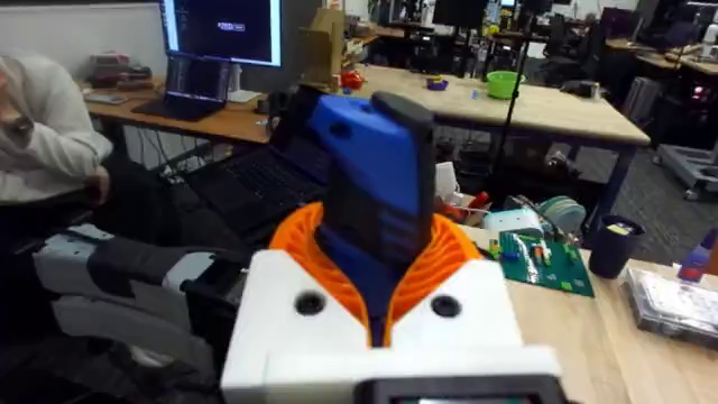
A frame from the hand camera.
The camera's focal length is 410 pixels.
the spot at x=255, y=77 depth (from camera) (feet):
7
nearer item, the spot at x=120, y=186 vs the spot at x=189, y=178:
spot at x=189, y=178
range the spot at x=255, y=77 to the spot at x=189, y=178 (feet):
4
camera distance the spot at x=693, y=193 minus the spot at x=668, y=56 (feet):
-4
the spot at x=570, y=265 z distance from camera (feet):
3
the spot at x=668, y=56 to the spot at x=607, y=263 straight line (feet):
15
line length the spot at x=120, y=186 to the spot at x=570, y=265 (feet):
5
